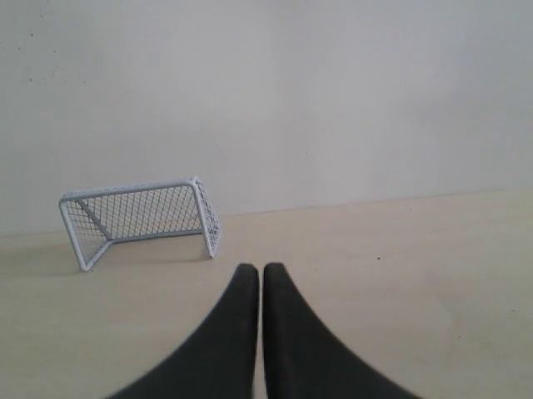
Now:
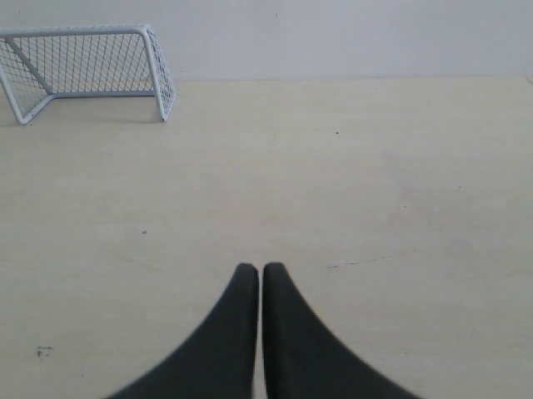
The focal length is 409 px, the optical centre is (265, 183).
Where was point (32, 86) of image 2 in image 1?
[94, 235]
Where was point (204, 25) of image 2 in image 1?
[244, 168]
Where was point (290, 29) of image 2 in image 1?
[321, 164]
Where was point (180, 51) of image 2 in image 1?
[223, 192]
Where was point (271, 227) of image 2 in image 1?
hidden
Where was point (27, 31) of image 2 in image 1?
[94, 192]
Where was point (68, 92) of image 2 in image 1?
[126, 237]
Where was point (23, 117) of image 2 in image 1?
[86, 264]
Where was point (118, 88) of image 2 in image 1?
[170, 229]
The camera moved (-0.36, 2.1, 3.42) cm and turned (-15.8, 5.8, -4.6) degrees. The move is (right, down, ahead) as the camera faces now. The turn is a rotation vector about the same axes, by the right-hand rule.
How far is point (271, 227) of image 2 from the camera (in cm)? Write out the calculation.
In image 1: hidden, so can't triangulate
Estimated depth ≈ 39.0 cm
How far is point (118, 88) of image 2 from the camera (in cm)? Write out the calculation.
In image 1: (170, 229)
Lens distortion: small
With the camera's turn undone = (170, 229) rotated by (15.8, -5.8, 4.6) degrees = (125, 105)
Parallax in y = 105 - 88 = 17 px
Pixels from centre = 105 - 183 = -78 px
Depth = (focal length × move down - pixels from centre × move ahead) / parallax = (409 × 2.1 - (-78) × 3.42) / 17 = (858.9 - (-266.76)) / 17 = 1125.66 / 17 = 66.2 cm
